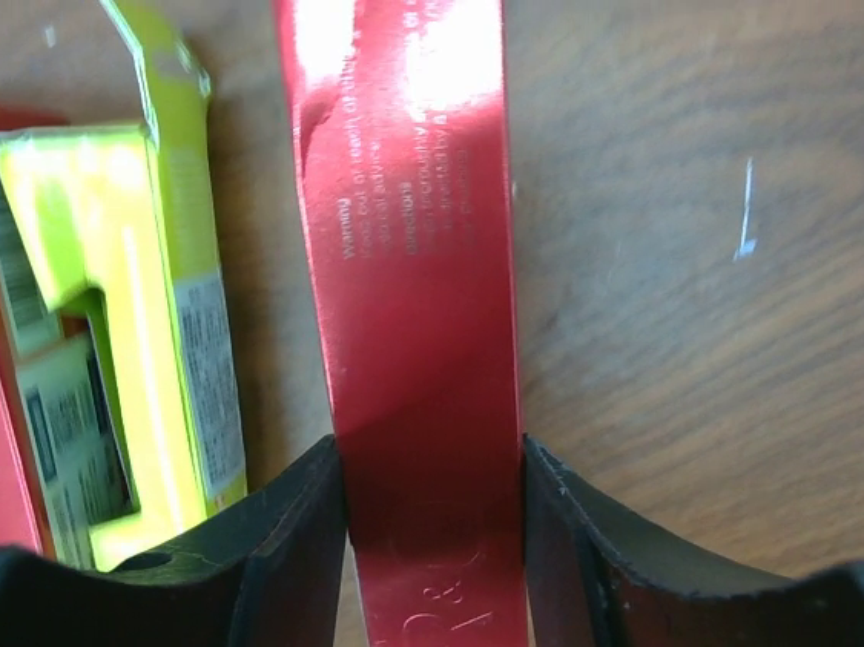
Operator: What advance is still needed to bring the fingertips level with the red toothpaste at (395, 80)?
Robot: About 0.025 m along the axis.
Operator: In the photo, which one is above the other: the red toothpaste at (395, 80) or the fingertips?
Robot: In the photo, the red toothpaste at (395, 80) is above the fingertips.
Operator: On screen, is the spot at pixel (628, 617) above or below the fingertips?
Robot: In the image, the spot at pixel (628, 617) is below the fingertips.
